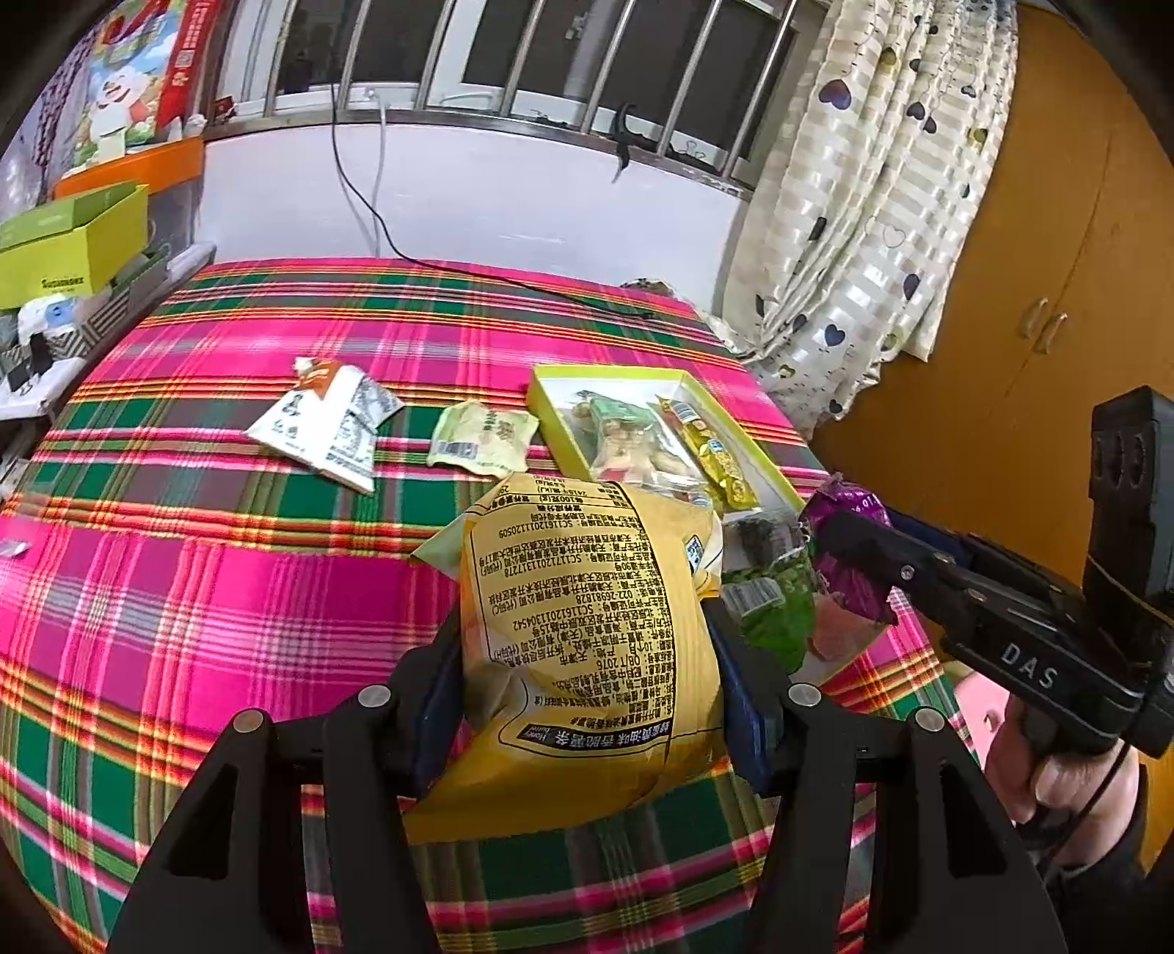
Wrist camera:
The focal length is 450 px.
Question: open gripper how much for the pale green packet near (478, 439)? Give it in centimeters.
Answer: 6.3 centimeters

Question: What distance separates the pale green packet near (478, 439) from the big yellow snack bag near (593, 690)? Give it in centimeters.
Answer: 22.8 centimeters

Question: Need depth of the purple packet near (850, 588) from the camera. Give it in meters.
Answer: 0.149 meters

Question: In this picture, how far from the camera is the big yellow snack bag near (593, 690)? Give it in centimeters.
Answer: 7.3 centimeters

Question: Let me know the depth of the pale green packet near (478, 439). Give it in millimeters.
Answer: 280 millimeters

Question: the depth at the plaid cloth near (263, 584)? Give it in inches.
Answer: 7.4 inches

